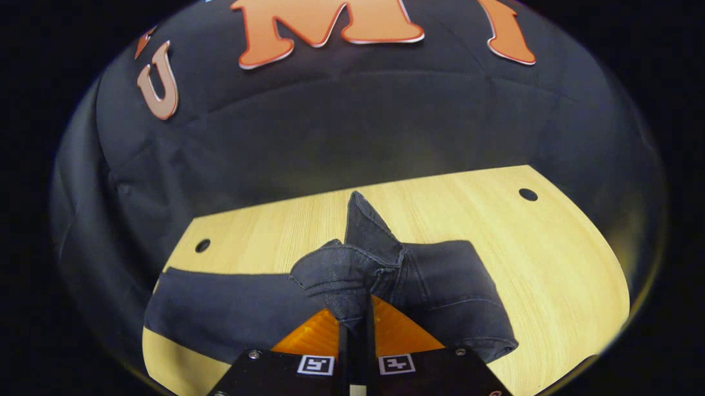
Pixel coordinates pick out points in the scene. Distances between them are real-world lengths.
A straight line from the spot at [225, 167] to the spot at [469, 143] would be 63.5 cm long.
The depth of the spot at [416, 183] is 47.6 cm.
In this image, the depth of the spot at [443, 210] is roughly 37.0 cm.
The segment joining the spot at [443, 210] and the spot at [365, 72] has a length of 34.2 cm.
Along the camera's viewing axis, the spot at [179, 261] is 36.8 cm out.
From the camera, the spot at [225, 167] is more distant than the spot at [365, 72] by 14.3 cm.
